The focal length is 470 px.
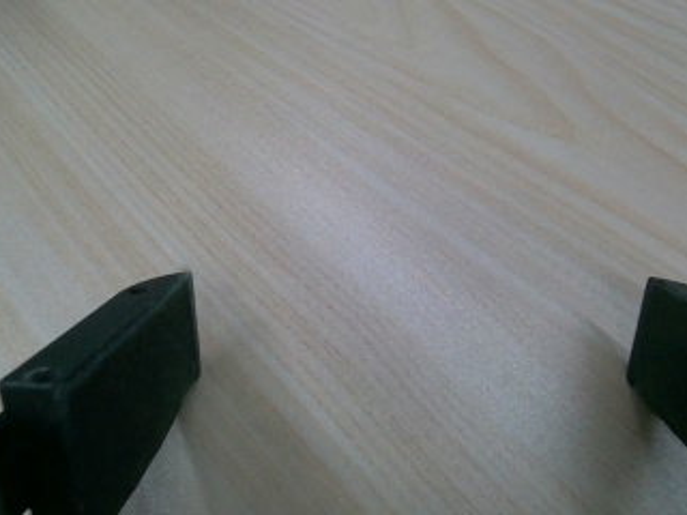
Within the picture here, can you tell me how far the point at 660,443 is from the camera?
90 millimetres

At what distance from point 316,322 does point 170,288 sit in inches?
1.46

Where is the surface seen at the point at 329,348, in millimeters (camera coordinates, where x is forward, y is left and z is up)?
(102, 3, -20)

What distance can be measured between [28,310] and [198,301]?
0.039 metres

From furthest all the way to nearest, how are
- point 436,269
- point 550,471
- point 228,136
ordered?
point 228,136, point 436,269, point 550,471

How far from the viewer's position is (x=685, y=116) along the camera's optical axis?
128 millimetres

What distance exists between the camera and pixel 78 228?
0.119 m

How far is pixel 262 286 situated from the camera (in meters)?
0.110

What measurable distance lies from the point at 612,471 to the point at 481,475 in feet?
0.084

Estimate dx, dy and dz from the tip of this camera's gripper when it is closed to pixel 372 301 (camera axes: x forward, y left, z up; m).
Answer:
(-0.005, 0.008, -0.004)

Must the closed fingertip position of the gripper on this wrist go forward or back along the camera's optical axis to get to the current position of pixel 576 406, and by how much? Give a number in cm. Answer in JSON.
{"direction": "back", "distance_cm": 1.8}

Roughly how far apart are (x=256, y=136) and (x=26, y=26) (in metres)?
0.093

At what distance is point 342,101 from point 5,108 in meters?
0.098

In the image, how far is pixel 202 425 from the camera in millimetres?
96

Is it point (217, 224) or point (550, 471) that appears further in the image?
point (217, 224)

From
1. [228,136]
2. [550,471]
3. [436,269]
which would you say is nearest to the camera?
[550,471]

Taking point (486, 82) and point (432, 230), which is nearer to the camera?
point (432, 230)

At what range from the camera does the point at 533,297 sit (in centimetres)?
10.5

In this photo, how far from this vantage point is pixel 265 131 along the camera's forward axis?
5.16 inches

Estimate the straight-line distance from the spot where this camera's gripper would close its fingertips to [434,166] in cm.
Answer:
3.4

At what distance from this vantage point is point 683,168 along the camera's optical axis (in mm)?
120

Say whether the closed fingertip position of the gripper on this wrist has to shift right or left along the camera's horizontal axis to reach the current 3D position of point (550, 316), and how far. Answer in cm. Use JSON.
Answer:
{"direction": "right", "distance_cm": 3.2}

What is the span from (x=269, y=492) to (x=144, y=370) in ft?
0.126

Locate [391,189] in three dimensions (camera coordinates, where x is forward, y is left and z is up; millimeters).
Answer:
(121, -13, 17)

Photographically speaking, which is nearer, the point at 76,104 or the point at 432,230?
the point at 432,230

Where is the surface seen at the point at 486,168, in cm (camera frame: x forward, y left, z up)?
(12.2, -3.8, 2.4)

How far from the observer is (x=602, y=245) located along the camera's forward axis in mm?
110
